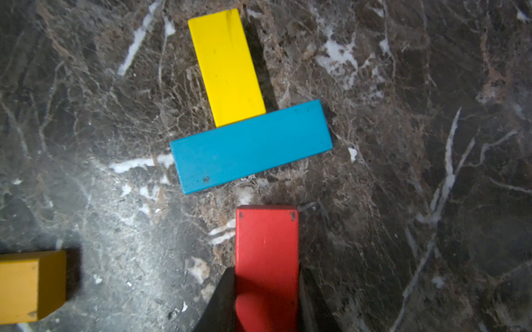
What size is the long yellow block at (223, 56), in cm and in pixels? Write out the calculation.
Actual span ~ 6.0 cm
Edge pixels: (212, 14), (241, 120)
Span in pixels = sqrt((241 - 212)**2 + (120 - 14)**2) = 110 px
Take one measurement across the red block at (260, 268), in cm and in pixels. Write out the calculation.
Actual span ~ 2.9 cm
Edge pixels: (235, 268), (298, 268)
Span in pixels = 298 - 235 = 63 px
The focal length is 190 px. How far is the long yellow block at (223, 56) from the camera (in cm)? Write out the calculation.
Depth = focal length * actual span / span in pixels = 190 * 6.0 / 110 = 10.4 cm
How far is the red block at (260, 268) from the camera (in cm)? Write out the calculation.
Depth = focal length * actual span / span in pixels = 190 * 2.9 / 63 = 8.7 cm
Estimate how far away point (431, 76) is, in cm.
13.2
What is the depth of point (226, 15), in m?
0.108
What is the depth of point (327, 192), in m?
0.124
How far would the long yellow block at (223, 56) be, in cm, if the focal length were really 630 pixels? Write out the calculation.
Depth = focal length * actual span / span in pixels = 630 * 6.0 / 110 = 34.4 cm
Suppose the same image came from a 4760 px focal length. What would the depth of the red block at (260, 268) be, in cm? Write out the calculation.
Depth = focal length * actual span / span in pixels = 4760 * 2.9 / 63 = 219.1 cm
